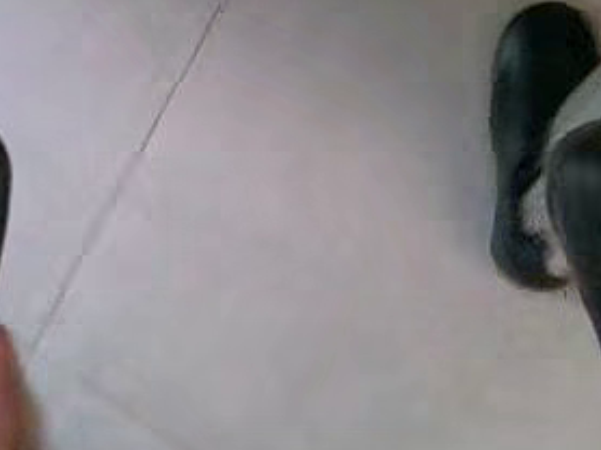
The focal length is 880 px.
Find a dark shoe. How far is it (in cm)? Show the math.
Position in the image: (545, 57)
Opposite edges: (509, 277), (556, 2)
Size in the image = √((556 − 509)² + (277 − 2)²) = 279 px
Actual size ≈ 19.1 cm
Depth = focal length × actual size / size in the image = 880 × 19.1 / 279 = 60.2 cm
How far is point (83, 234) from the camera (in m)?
0.691
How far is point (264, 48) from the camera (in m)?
0.643
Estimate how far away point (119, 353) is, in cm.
69.3
